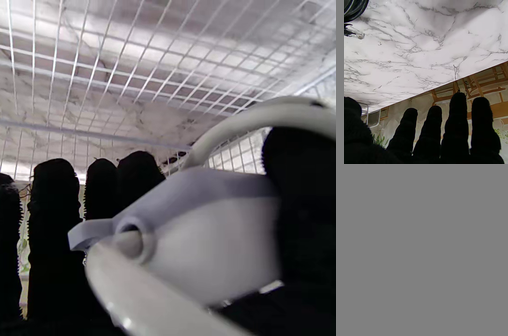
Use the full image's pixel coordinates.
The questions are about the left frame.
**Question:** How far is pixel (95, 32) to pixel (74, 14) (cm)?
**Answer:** Around 1.8cm, point to point.

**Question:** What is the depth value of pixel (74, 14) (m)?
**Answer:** Maybe 0.156m.

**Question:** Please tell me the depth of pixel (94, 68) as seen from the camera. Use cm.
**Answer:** Looks like 20.2cm.

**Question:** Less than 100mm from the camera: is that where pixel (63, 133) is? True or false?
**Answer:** False.

